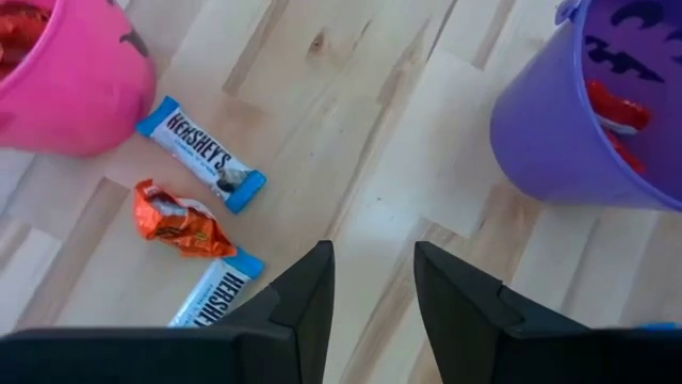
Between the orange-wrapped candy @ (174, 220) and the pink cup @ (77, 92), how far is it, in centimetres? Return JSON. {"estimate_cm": 8.8}
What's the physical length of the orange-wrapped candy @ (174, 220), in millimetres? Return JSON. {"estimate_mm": 72}
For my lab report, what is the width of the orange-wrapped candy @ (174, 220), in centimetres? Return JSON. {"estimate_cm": 3.2}
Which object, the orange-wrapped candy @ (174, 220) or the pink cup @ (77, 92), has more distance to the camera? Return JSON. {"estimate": "orange-wrapped candy"}
